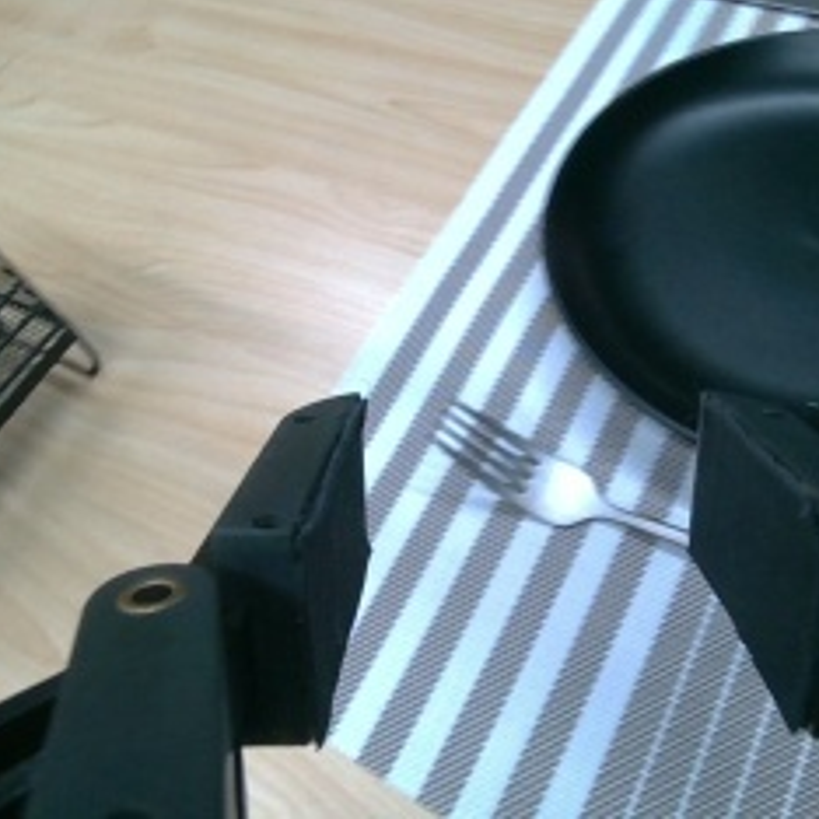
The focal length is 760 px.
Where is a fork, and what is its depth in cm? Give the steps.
Location: (533, 477)
Endpoints: (544, 518), (574, 467)
Apparent size = √((574 − 544)² + (518 − 467)²) = 59 px
Real size ≈ 2.2 cm
Depth = focal length × real size ÷ apparent size = 760 × 2.2 ÷ 59 = 28.3 cm
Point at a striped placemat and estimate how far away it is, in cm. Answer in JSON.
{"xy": [554, 694], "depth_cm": 23.8}
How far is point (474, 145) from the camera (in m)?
0.365
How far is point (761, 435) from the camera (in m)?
0.088
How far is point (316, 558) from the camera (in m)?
0.075
